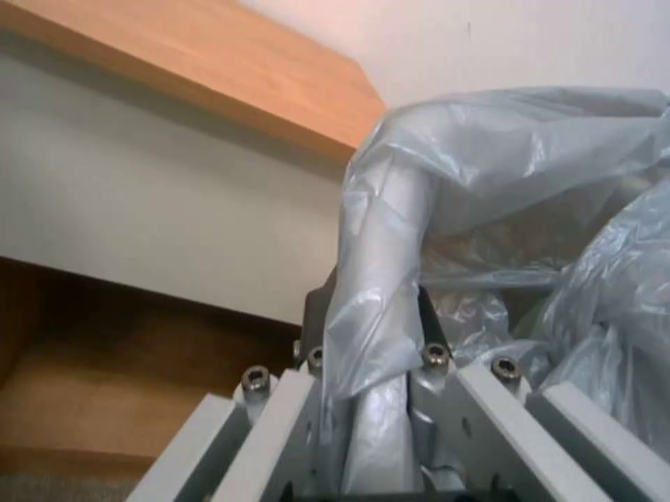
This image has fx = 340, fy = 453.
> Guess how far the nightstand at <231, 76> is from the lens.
around 27.2 cm
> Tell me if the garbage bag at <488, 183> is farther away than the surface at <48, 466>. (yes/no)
no
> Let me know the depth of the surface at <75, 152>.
around 26.0 cm
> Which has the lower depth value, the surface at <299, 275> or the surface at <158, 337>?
the surface at <299, 275>
